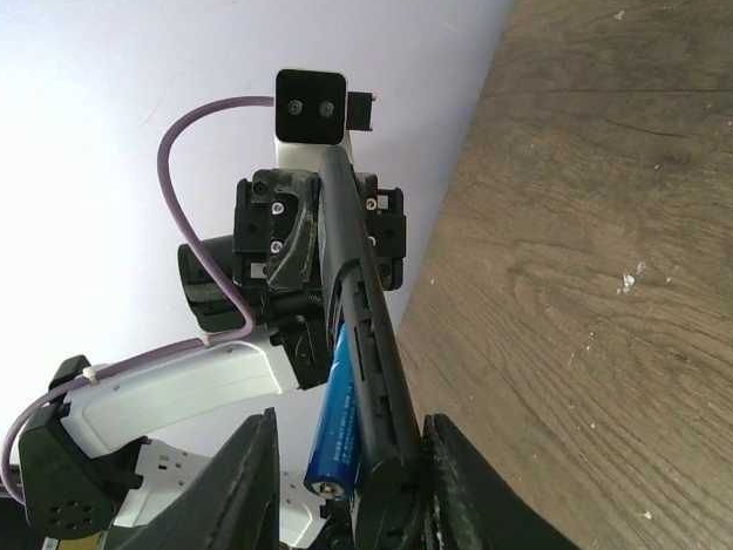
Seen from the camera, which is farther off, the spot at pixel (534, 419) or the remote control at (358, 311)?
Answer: The spot at pixel (534, 419).
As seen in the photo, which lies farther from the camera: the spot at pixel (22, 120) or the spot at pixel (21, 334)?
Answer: The spot at pixel (21, 334).
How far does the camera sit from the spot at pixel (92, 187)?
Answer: 24.0 inches.
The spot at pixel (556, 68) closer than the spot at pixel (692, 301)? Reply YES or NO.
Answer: NO.
